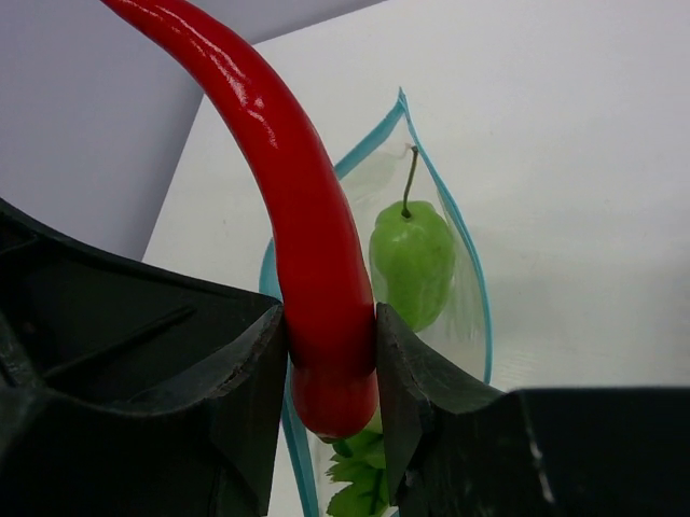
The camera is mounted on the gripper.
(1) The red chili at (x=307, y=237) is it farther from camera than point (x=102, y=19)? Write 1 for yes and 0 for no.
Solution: 0
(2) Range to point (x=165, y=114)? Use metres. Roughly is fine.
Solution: 0.66 metres
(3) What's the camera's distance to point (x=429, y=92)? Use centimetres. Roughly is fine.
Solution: 42 centimetres
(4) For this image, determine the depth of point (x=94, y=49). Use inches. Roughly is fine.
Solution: 23 inches
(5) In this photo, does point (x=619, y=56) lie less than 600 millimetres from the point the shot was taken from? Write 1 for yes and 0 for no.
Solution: 1
